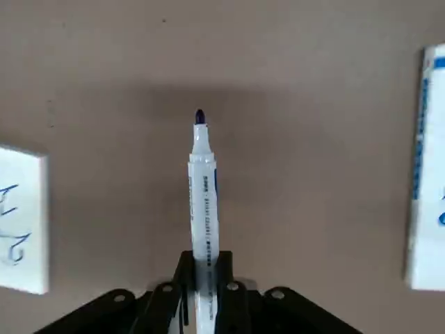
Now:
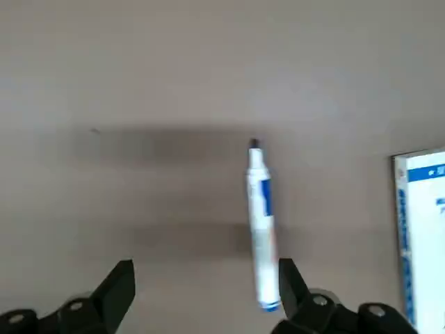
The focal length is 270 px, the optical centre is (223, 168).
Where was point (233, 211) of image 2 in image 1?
[275, 97]
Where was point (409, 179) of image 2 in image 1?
[434, 66]
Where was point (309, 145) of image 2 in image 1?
[348, 37]
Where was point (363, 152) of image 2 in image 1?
[396, 44]
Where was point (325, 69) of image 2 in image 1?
out of view
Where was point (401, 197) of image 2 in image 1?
[425, 86]
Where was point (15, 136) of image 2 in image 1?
[95, 25]
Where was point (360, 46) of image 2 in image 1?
out of view
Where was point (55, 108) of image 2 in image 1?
out of view
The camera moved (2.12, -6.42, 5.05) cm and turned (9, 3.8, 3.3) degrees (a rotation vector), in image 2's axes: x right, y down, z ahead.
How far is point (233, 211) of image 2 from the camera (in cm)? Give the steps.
In image 1: (275, 97)
Lens distortion: small
Without the rotation = (275, 97) rotated by (-9, -3.8, -3.3) degrees = (253, 139)
Parallax in y = 139 - 211 = -72 px
Pixels from centre = 139 - 168 = -29 px
Depth = (focal length * move down - pixels from centre * move ahead) / parallax = (270 * (-6.42) - (-29) * 5.05) / (-72) = (-1733.4 - (-146.45)) / (-72) = -1586.95 / (-72) = 22.0 cm
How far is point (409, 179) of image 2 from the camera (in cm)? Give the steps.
In image 1: (434, 66)
Lens distortion: small
Without the rotation = (434, 66) rotated by (-9, -3.8, -3.3) degrees = (393, 105)
Parallax in y = 105 - 179 = -74 px
Pixels from centre = 105 - 168 = -63 px
Depth = (focal length * move down - pixels from centre * move ahead) / parallax = (270 * (-6.42) - (-63) * 5.05) / (-74) = (-1733.4 - (-318.15)) / (-74) = -1415.25 / (-74) = 19.1 cm
